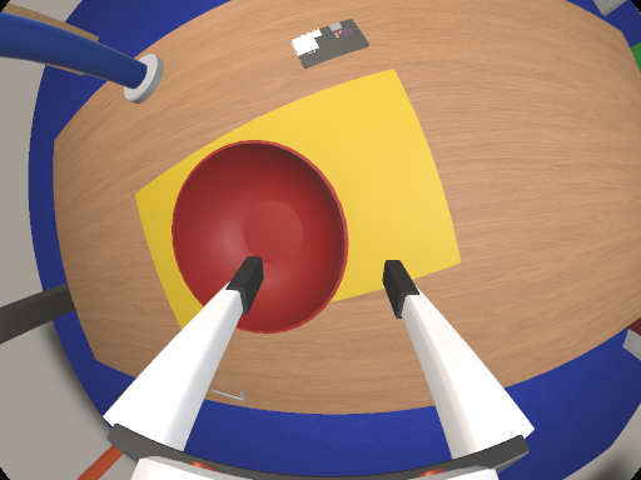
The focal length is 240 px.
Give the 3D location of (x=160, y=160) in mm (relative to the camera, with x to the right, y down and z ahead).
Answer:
(-235, -117, 294)

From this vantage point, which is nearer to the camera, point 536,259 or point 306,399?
point 536,259

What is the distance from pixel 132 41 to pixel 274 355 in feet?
7.699

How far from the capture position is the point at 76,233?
0.370m

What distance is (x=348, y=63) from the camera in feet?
0.762

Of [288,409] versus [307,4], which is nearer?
[307,4]

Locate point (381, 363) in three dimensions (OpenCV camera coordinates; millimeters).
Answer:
(79, 160, 284)

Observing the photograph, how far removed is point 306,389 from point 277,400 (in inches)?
2.41

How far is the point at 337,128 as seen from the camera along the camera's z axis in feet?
0.814

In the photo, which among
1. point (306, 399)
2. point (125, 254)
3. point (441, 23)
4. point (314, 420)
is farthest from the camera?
point (314, 420)

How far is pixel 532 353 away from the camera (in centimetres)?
24.3

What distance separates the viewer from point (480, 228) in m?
0.237

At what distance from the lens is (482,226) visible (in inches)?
9.31

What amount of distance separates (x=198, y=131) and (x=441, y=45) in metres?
0.333

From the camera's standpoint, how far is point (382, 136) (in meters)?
0.241

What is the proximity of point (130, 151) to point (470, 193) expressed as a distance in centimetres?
49.8

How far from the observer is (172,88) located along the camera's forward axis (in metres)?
0.274
